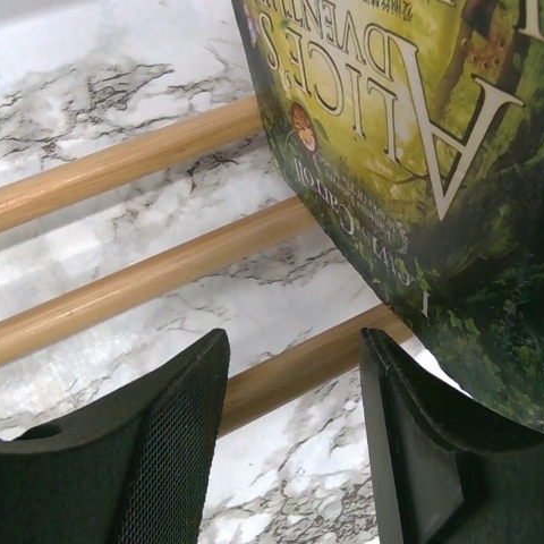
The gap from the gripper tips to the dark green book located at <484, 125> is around 3.5 in.
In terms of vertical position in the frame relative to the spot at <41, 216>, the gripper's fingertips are further down.
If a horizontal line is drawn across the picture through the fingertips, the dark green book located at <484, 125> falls above it.
